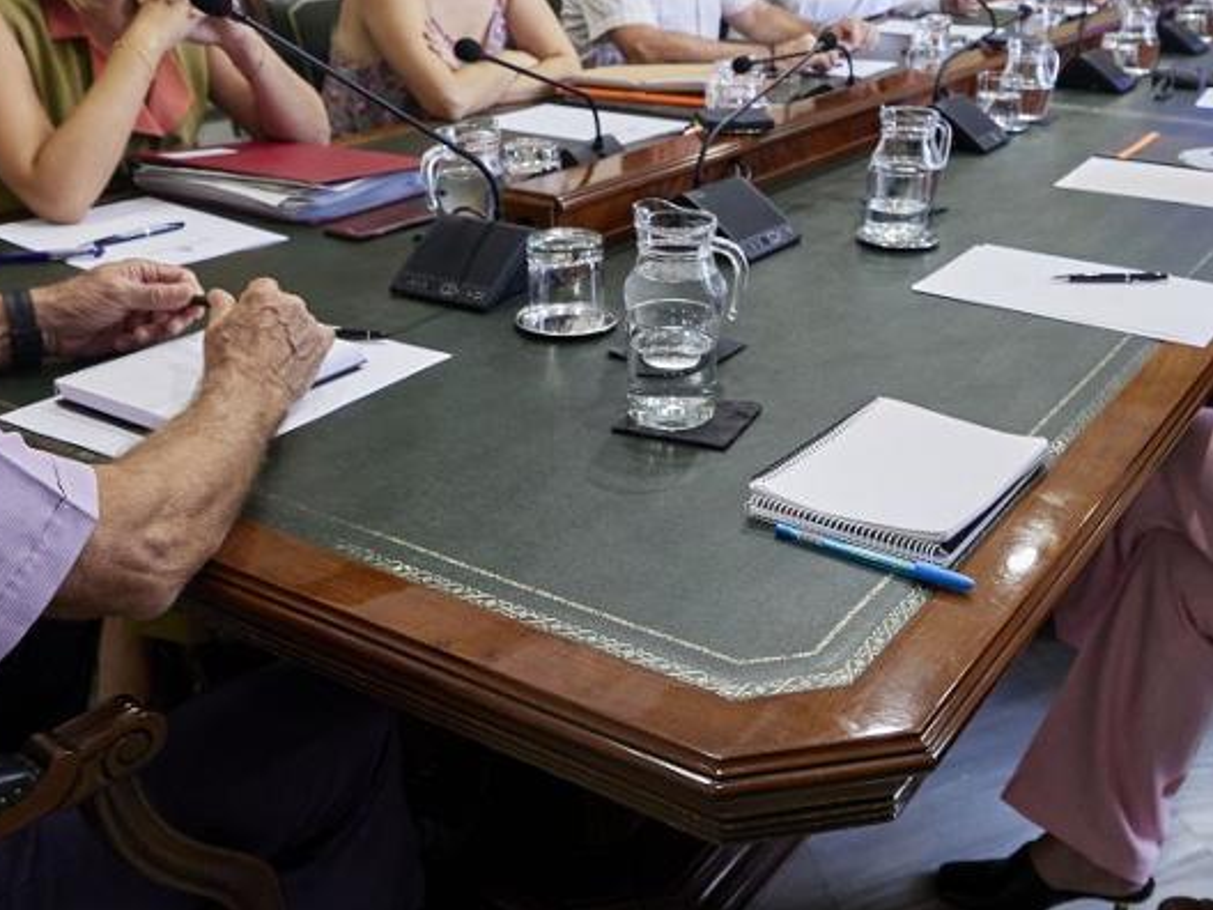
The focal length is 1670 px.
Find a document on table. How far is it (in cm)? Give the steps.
Pixel: (184, 378)
Opposite edges: (63, 387), (449, 352)
Apparent span = sqrt((449 - 63)^2 + (387 - 352)^2) = 388 px
Real span: about 28.1 cm
Depth = focal length * real span / apparent span = 1670 * 28.1 / 388 = 120.9 cm
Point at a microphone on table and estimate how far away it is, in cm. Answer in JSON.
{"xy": [449, 237], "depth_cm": 143.5}
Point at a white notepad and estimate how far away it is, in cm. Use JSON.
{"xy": [1085, 297], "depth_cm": 140.5}
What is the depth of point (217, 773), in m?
1.06
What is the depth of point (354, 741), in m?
1.11
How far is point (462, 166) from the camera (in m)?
1.63
